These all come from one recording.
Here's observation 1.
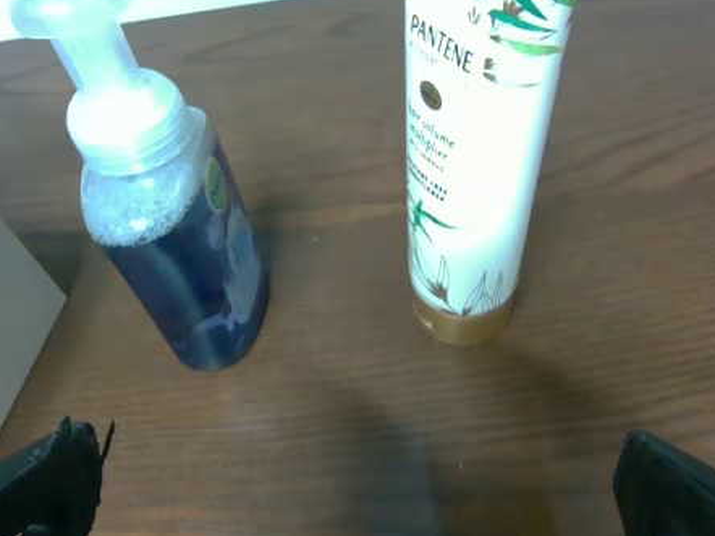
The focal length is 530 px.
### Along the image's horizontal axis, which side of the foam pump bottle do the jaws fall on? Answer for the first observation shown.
right

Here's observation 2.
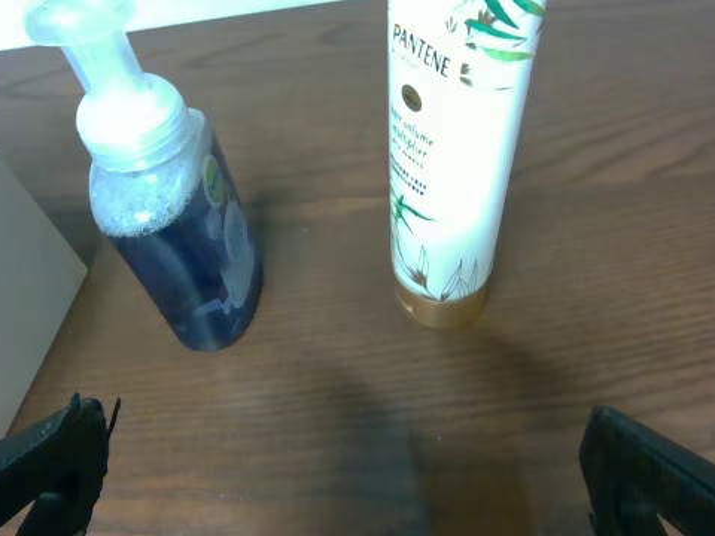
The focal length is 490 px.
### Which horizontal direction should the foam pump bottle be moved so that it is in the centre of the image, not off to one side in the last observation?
right

